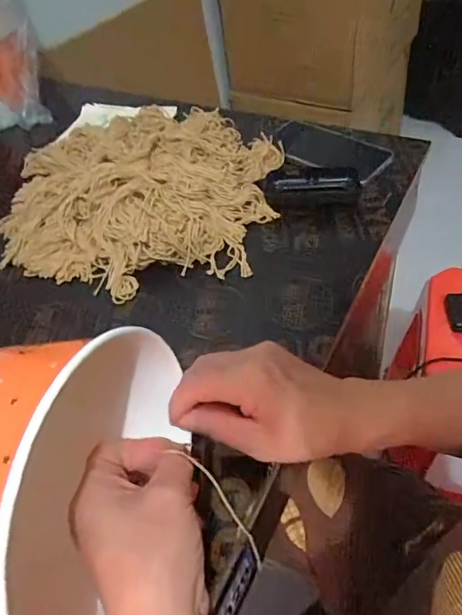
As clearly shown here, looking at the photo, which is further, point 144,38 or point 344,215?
point 144,38

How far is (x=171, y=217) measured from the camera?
456mm

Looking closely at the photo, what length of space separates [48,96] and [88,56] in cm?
19.4

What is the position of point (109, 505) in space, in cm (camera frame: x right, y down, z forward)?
(-6.5, 10.5, 25.6)

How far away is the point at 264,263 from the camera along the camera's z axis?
46.0 cm

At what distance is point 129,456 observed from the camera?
30.0 centimetres

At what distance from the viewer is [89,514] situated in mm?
253

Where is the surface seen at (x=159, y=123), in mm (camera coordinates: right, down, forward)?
(-93, -241, 560)

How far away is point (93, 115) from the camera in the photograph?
685 mm

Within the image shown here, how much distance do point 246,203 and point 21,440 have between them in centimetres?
36.3

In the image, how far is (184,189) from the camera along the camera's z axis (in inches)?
19.16

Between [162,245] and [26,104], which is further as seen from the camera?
[26,104]

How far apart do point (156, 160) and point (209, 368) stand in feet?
0.956

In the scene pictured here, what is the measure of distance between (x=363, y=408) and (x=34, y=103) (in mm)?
667

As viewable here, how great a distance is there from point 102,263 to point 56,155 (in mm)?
229

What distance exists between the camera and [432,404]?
1.045ft

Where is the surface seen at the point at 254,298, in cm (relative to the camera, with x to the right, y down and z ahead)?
(2.4, -1.0, 43.4)

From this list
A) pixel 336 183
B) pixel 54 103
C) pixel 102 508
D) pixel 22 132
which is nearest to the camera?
pixel 102 508

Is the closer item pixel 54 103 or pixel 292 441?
pixel 292 441

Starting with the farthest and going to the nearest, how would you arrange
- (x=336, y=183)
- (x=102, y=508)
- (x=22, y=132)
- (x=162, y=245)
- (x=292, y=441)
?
(x=22, y=132), (x=336, y=183), (x=162, y=245), (x=292, y=441), (x=102, y=508)

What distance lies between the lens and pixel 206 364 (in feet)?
1.039

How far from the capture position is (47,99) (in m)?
0.871

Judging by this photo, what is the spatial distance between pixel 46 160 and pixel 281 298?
383 mm
